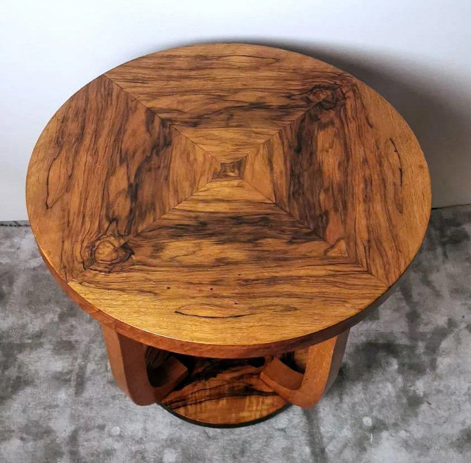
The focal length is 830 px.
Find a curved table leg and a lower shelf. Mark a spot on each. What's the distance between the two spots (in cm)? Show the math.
Curved table leg: at (312, 375), depth ≈ 135.8 cm
Lower shelf: at (218, 390), depth ≈ 154.4 cm
Gap in the image plane ≈ 16.8 cm
Depth gap = 154.4 - 135.8 = 18.6 cm
Total distance = √(gap in the image plane² + depth gap²) = √(16.8² + 18.6²) = 25.1 cm
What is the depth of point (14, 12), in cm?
136.7
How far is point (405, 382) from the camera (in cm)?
159.3
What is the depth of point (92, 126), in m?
1.259
